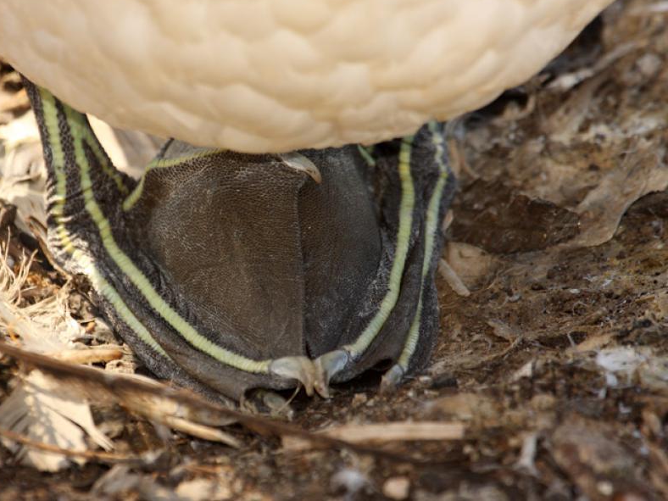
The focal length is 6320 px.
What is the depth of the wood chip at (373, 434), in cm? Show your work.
Edges: (281, 440), (464, 428)
True size ≈ 5.0 cm
Apparent size = √((464 − 281)² + (440 − 428)²) = 183 px
Depth = focal length × true size / apparent size = 6320 × 5.0 / 183 = 172.7 cm
